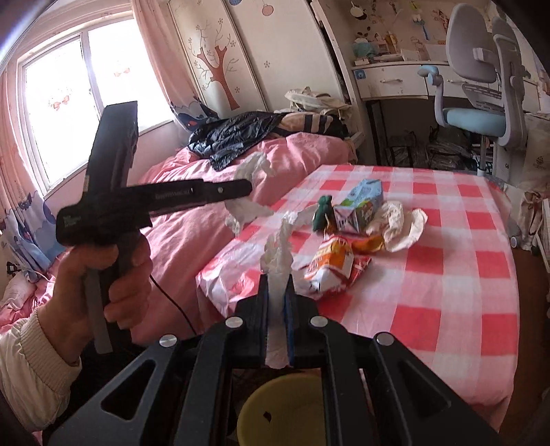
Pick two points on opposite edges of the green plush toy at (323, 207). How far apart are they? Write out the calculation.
Real span ≈ 6.2 cm
Edge pixels: (323, 195), (323, 231)
Span in pixels = 231 - 195 = 36 px
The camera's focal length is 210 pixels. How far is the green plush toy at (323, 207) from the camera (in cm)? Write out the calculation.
Depth = focal length · real span / span in pixels = 210 · 6.2 / 36 = 36.2 cm
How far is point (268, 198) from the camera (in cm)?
51.5
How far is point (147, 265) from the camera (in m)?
0.141
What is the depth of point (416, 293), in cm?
20.1
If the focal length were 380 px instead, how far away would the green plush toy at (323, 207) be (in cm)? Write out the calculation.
Depth = focal length · real span / span in pixels = 380 · 6.2 / 36 = 65.4 cm
